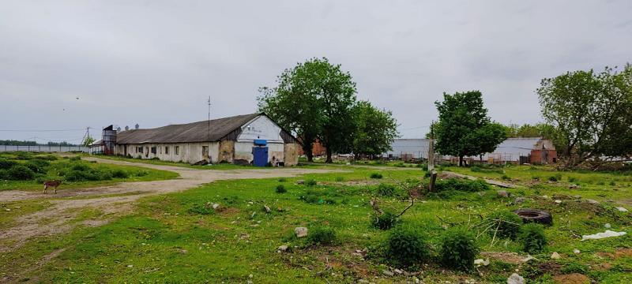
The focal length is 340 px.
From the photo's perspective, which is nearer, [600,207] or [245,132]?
[600,207]

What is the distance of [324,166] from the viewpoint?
37781 mm

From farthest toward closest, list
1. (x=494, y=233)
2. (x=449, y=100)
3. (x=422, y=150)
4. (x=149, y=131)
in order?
(x=422, y=150) → (x=149, y=131) → (x=449, y=100) → (x=494, y=233)

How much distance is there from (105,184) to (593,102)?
45.5m

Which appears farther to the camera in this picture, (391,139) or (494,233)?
(391,139)

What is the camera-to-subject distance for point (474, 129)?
40.0m

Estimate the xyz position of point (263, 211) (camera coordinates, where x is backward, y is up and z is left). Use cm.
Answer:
(-1084, -218, 165)

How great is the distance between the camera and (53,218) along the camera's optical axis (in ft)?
29.3

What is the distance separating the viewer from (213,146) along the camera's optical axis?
1328 inches

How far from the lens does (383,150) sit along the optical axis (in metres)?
60.8

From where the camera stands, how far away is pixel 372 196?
14.1 meters

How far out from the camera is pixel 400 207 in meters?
12.2

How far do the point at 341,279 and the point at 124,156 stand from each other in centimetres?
5658

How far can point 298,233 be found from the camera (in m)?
7.91

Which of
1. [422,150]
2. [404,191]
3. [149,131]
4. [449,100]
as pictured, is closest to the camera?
[404,191]

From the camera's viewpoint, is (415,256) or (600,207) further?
(600,207)

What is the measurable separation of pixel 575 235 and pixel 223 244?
839 centimetres

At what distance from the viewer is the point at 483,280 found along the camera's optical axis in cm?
584

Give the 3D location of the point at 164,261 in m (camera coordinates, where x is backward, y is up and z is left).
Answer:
(-6.36, -2.21, 2.79)

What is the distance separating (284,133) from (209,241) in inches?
1231

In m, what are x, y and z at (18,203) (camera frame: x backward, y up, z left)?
(-10.62, -1.91, 9.17)

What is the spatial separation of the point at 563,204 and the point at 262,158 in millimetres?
28262

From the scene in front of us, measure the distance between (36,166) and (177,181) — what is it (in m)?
8.77
